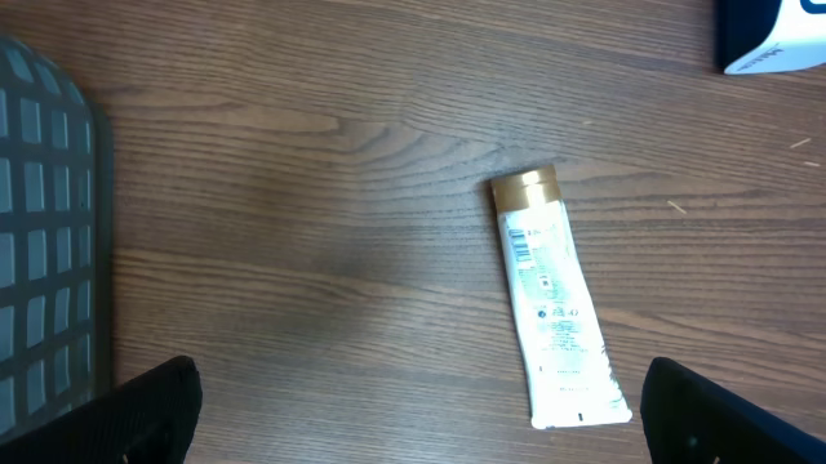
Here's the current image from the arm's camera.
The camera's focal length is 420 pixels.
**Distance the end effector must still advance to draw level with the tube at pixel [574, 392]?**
I'd say 6 inches.

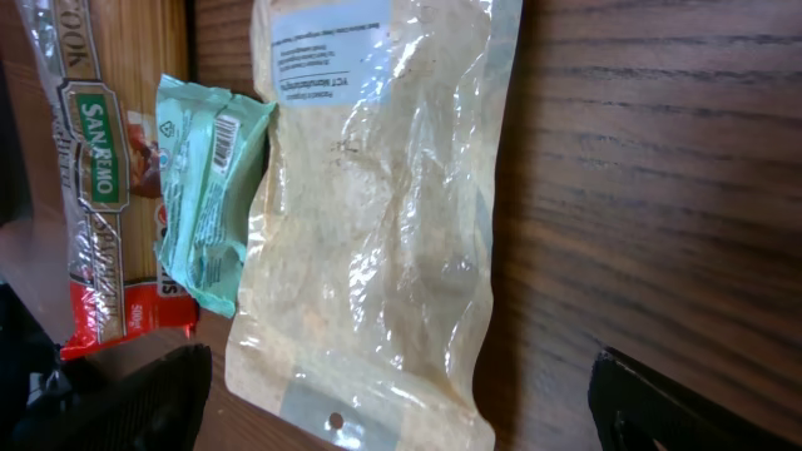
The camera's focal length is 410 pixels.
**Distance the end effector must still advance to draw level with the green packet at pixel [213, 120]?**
I'd say 6 inches.

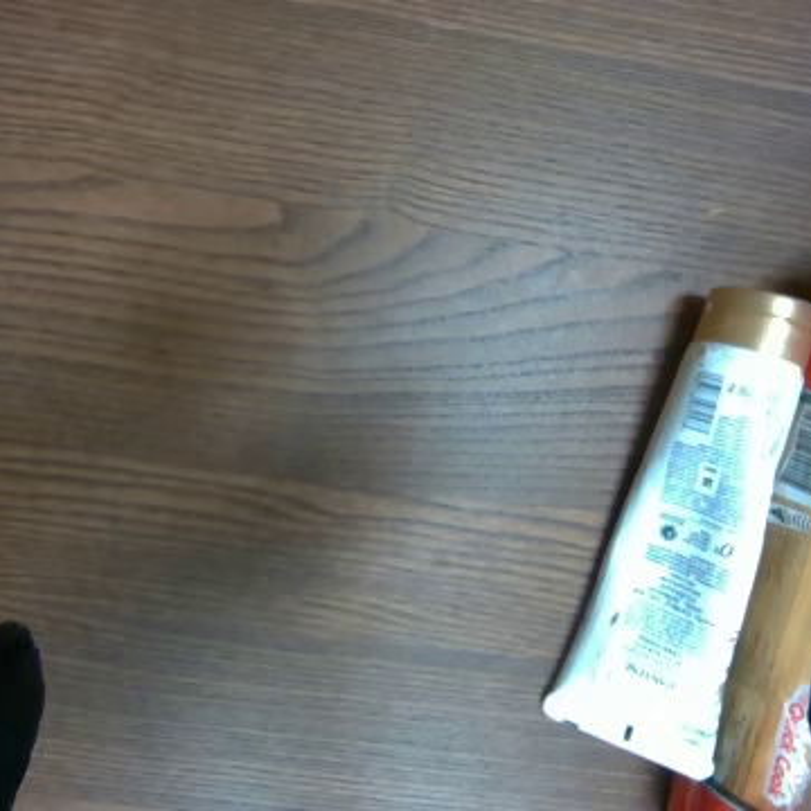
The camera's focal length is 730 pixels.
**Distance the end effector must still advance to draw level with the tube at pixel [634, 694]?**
I'd say 7 inches.

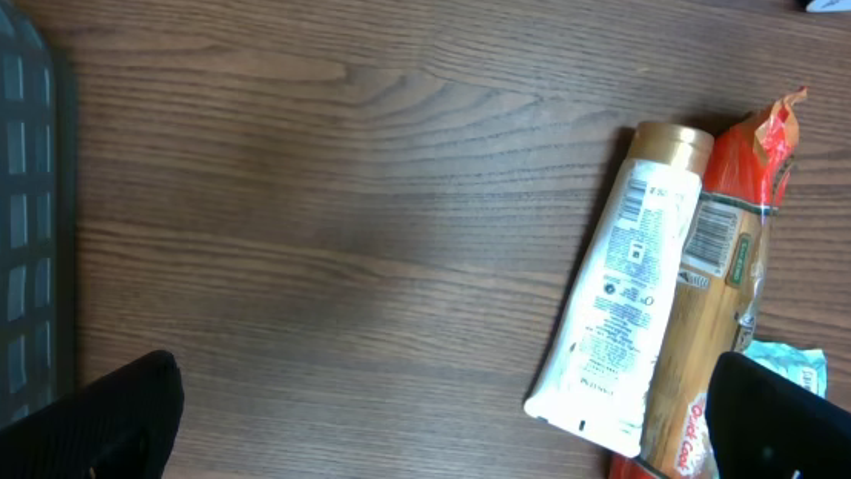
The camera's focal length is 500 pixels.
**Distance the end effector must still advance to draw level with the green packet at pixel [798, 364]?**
I'd say 8 inches.

